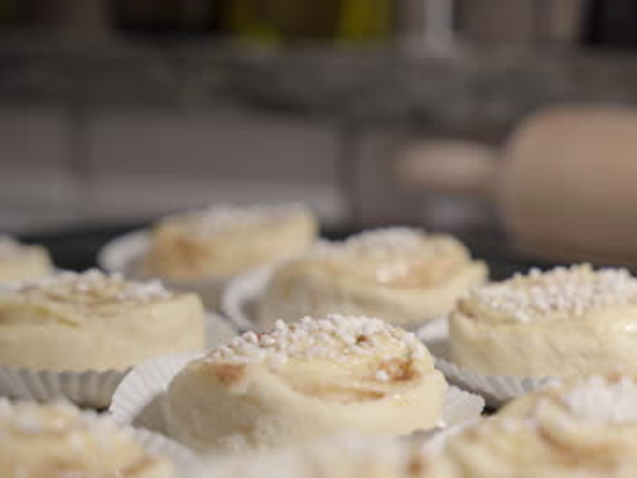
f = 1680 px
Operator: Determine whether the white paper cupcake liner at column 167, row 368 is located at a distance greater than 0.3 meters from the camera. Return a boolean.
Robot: true
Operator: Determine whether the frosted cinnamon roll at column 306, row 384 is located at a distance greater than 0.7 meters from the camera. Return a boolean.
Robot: false
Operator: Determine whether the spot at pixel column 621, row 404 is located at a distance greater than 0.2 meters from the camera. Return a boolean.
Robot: true
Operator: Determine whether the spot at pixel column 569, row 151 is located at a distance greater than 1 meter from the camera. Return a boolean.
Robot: false
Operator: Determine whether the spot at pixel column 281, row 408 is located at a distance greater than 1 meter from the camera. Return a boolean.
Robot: false
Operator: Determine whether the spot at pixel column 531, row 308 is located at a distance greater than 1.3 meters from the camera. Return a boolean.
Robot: false
